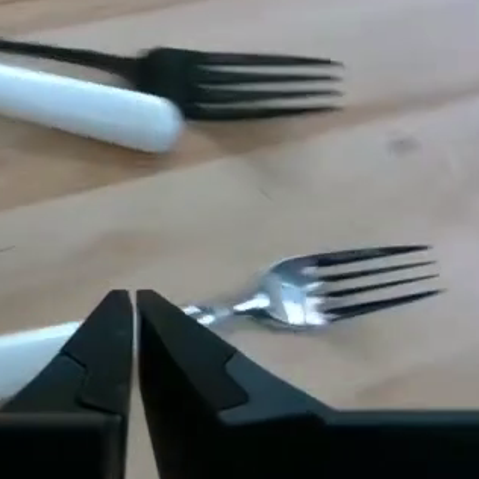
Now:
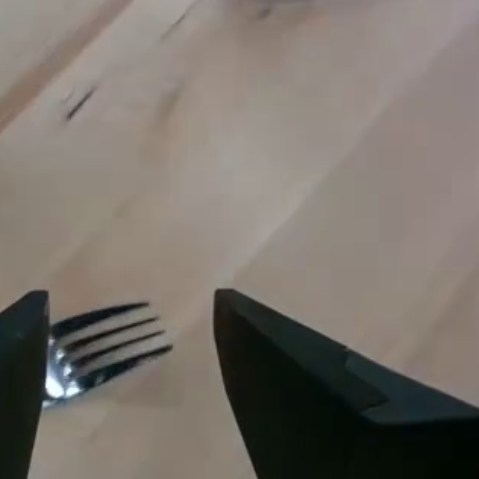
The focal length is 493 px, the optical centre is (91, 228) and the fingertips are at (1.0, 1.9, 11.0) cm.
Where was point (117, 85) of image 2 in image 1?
[440, 147]
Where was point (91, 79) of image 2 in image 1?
[422, 134]
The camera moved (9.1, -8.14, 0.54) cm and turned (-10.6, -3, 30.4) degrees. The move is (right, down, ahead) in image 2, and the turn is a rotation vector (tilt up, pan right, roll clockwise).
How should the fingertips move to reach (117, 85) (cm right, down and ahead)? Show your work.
Same point in image 1: (440, 147)
Lens distortion: small
With the camera's turn undone = (440, 147) rotated by (10.6, 3, -30.4) degrees = (385, -150)
Parallax in x = 385 - 117 = 268 px
Pixels from centre = 385 - 91 = 294 px
Depth = (focal length * move right - pixels from centre * move ahead) / parallax = (493 * 9.1 - 294 * 0.54) / 268 = (4486.3 - 158.76) / 268 = 4327.54 / 268 = 16.1 cm
Right of the camera = (x - centre x) * depth / focal length = (117 - 91) * 16.1 / 493 = 0.8 cm
Down from the camera = (y - centre y) * depth / focal length = (85 - 228) * 16.1 / 493 = -4.7 cm
From the fingertips = (right, down, depth) - fingertips = (0.8, -4.7, 16.1) - (1.0, 1.9, 11.0) = (-0.2, -6.6, 5.1) cm
Is that point where the fingertips would close? no
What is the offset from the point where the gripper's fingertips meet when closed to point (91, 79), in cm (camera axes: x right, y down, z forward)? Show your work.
Same point in image 1: (422, 134)
Lens distortion: small
With the camera's turn undone = (422, 134) rotated by (10.6, 3, -30.4) degrees = (360, -153)
Parallax in x = 360 - 91 = 269 px
Pixels from centre = 360 - 91 = 269 px
Depth = (focal length * move right - pixels from centre * move ahead) / parallax = (493 * 9.1 - 269 * 0.54) / 269 = (4486.3 - 145.26) / 269 = 4341.04 / 269 = 16.1 cm
Right of the camera = (x - centre x) * depth / focal length = (91 - 91) * 16.1 / 493 = 0.0 cm
Down from the camera = (y - centre y) * depth / focal length = (79 - 228) * 16.1 / 493 = -4.9 cm
From the fingertips = (right, down, depth) - fingertips = (0.0, -4.9, 16.1) - (1.0, 1.9, 11.0) = (-1.0, -6.8, 5.1) cm
Is that point where the fingertips would close? no
